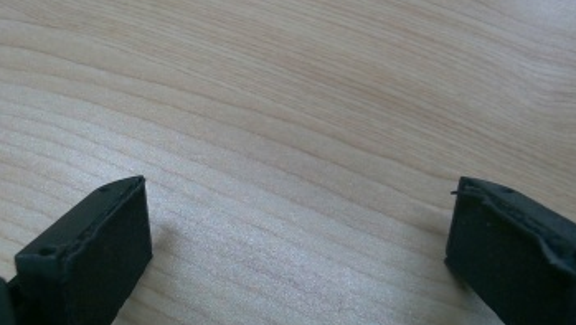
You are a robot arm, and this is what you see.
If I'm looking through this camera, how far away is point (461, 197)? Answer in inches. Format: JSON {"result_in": 3}
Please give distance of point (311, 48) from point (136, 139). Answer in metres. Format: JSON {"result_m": 0.07}
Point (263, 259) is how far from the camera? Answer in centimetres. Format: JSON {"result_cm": 10}
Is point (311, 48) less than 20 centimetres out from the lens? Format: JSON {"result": true}
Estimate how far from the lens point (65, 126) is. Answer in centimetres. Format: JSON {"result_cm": 12}
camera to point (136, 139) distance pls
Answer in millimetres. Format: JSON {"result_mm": 116}
